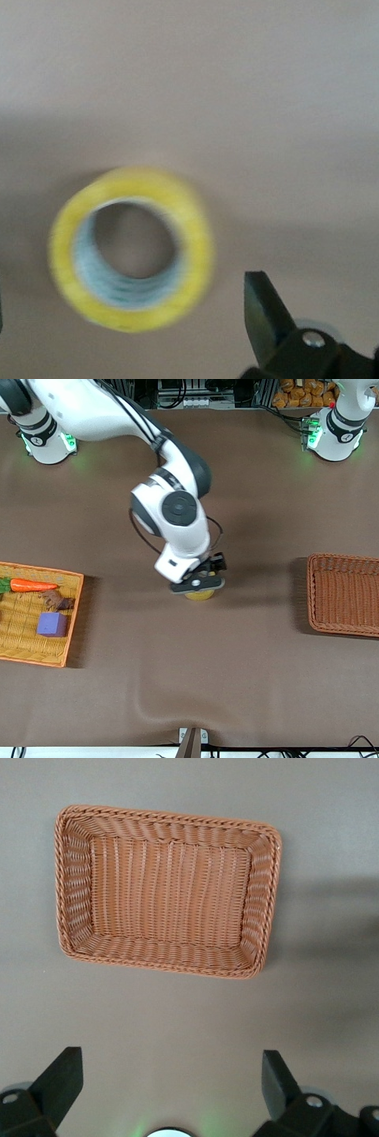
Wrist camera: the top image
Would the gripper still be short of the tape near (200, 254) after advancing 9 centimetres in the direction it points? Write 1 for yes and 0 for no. 1
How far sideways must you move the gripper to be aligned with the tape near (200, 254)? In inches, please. right 1.8 inches
